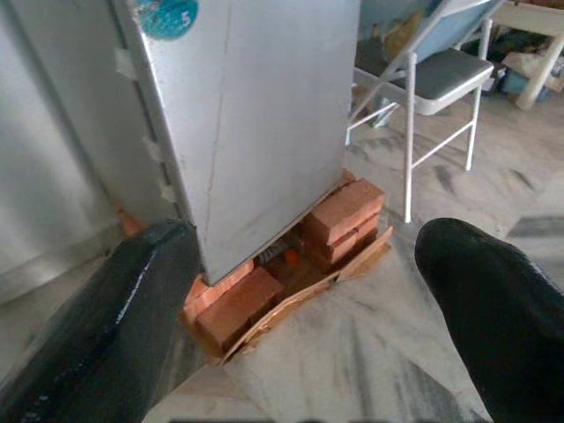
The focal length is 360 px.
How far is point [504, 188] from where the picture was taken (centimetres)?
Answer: About 127.8 cm.
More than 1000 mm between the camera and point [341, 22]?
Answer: No.
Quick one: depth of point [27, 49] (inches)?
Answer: About 28.5 in.
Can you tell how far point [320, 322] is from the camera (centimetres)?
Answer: About 91.5 cm.
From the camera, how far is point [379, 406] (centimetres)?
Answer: About 78.5 cm.
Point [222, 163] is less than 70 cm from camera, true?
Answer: Yes.
